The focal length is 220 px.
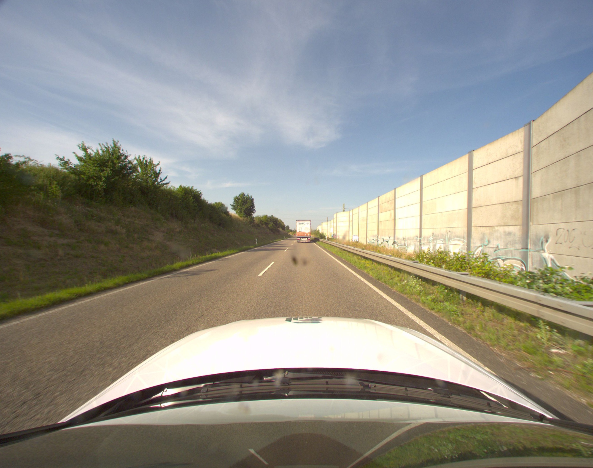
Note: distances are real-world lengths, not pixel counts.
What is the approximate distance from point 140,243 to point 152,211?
7.38m

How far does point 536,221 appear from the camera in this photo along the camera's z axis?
8246 millimetres

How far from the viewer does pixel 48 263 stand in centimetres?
823

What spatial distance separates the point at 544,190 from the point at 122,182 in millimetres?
23387

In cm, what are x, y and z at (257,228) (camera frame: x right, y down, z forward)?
(-1144, -98, 5895)

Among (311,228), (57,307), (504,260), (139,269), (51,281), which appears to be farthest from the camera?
(311,228)

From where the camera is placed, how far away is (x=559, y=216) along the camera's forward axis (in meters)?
7.11

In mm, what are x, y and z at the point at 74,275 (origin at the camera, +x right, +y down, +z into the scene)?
(-8366, 1579, 8225)

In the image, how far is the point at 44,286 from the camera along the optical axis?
23.4 feet

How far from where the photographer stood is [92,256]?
32.7 feet

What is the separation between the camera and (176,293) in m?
5.90

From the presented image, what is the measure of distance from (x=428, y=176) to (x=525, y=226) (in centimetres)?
812

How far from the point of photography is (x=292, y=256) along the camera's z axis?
1634 cm

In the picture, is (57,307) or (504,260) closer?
(57,307)

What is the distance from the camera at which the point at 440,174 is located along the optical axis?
579 inches

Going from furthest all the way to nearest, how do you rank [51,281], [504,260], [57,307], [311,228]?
[311,228] → [504,260] → [51,281] → [57,307]

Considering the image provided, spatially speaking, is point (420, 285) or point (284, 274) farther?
point (284, 274)

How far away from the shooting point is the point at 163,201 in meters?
22.2

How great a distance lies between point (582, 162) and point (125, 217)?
22.7 meters

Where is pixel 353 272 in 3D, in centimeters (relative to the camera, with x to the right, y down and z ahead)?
(208, 158, 883)

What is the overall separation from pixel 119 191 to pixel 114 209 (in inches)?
51.2

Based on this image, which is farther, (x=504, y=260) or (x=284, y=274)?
(x=504, y=260)

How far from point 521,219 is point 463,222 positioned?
10.9 ft
